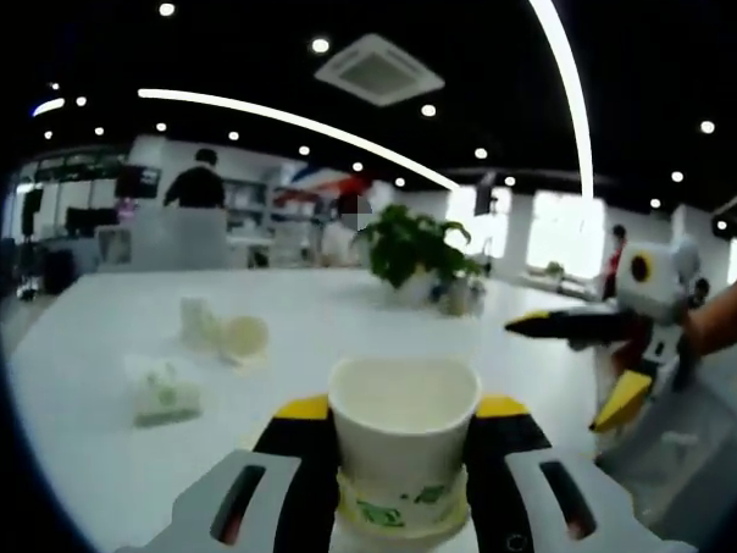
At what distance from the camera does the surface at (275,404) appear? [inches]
10.2

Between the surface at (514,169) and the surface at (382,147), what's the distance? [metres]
2.610

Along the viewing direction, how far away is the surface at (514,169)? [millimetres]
4183

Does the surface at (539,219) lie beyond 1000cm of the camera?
no

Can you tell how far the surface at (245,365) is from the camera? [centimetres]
32.9

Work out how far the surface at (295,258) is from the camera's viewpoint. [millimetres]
2986

